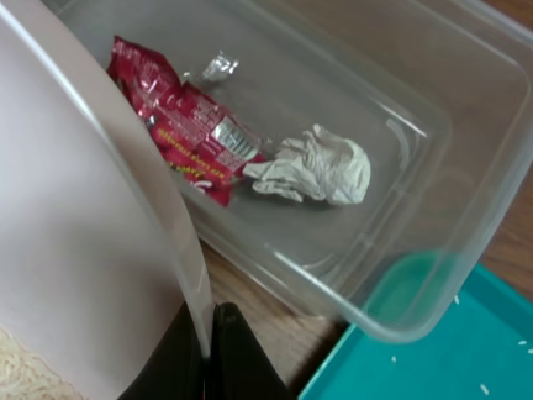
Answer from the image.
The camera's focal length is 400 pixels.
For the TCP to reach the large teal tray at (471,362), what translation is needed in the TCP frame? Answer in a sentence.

The move is 6.5 inches right, 5.6 inches down and 4.1 inches forward.

